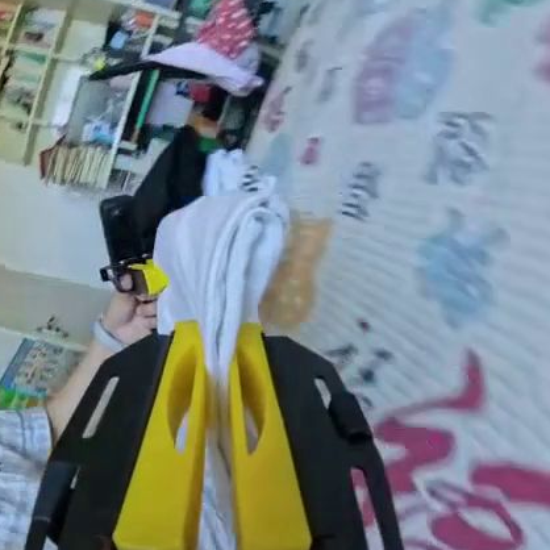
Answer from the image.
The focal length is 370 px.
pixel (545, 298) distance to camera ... 18.3 cm
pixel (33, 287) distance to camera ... 230.2 cm
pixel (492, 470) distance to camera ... 17.4 cm
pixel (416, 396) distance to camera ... 24.7 cm
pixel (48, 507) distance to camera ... 5.2 cm
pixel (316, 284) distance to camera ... 41.7 cm
